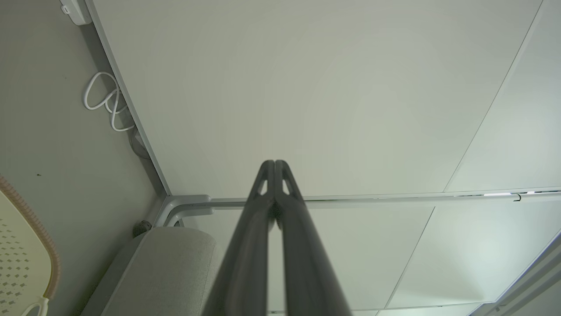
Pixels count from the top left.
**Question:** Depth to pixel (x=271, y=26), please. Give it in centimeters. Answer in JSON.
**Answer:** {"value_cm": 56.1}

**Question:** Report the depth value at pixel (x=230, y=42). Give it in centimeters. Answer in JSON.
**Answer:** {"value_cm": 58.2}

**Question:** What's the camera's distance to pixel (x=374, y=80), in centimeters? Answer in JSON.
**Answer:** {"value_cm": 63.8}

**Question:** Tell me the distance between pixel (x=230, y=42) and pixel (x=374, y=80). Give it in centimeters. Answer in JSON.
**Answer:** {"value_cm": 43.0}

**Question:** Note to self: check how much farther pixel (x=406, y=226) is from the camera than pixel (x=444, y=43). Give it in centimeters. Answer in JSON.
**Answer:** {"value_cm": 39.4}

**Question:** Say the depth of pixel (x=186, y=110). Give it in centimeters. Answer in JSON.
**Answer:** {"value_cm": 68.7}

**Question:** Distance of pixel (x=160, y=240) from the lens, in centimeters? Answer in JSON.
**Answer:** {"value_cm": 67.6}

